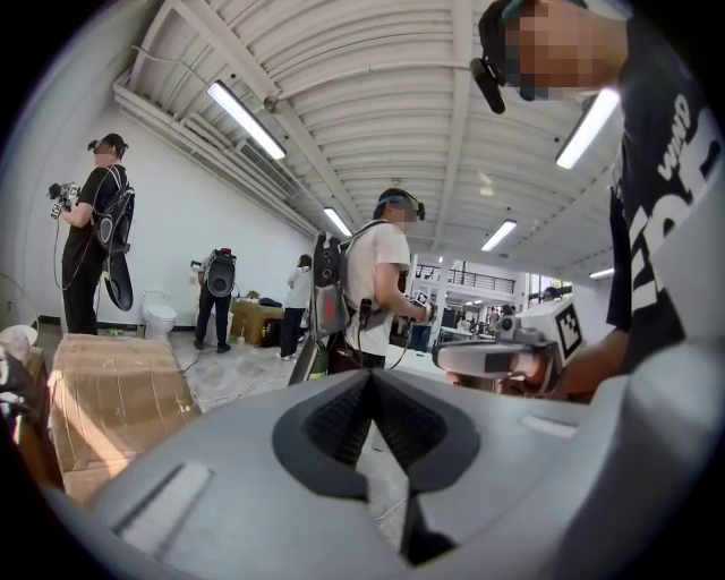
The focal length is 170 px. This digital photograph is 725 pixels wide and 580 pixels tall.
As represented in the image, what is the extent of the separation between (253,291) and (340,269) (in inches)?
120.55

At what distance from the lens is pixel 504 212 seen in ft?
7.156

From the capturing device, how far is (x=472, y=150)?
54.15 inches

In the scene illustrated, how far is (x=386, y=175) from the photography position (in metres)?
2.196

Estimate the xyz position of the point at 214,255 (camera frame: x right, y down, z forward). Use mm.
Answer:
(-1772, -396, 1594)

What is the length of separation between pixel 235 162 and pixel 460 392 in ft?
10.237

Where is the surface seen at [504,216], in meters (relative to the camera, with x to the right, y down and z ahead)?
(2.339, -1.223, 2.287)

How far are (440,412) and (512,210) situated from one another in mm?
3297

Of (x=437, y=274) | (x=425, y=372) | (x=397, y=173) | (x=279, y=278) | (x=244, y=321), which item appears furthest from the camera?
(x=437, y=274)

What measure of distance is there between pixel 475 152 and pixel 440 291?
316.0 centimetres

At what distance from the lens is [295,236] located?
12.502 feet

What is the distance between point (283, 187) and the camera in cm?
245.7

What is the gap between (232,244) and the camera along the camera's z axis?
242.8cm

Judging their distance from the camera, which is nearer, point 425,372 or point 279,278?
point 425,372

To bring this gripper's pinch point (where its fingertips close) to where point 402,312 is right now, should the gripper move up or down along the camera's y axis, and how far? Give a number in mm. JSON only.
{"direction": "down", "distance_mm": 41}

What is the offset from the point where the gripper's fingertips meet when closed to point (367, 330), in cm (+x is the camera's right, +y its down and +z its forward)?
(-0.2, 11.6, 57.9)

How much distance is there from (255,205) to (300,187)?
0.931 m

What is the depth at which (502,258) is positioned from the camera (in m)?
3.418

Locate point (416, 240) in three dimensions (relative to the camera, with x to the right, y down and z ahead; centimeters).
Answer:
(123.5, -119.5, 402.1)

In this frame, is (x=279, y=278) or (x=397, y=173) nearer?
(x=397, y=173)

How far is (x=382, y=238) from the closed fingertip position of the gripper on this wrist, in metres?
0.631

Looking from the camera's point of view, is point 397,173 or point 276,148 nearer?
point 276,148

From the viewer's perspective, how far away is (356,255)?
708 millimetres

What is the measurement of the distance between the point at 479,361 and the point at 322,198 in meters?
3.573

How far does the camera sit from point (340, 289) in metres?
0.686

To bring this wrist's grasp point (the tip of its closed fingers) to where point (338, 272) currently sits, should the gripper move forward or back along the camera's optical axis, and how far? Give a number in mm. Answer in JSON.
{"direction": "forward", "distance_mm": 580}

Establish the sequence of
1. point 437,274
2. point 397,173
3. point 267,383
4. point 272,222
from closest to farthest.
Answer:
point 267,383 → point 397,173 → point 272,222 → point 437,274
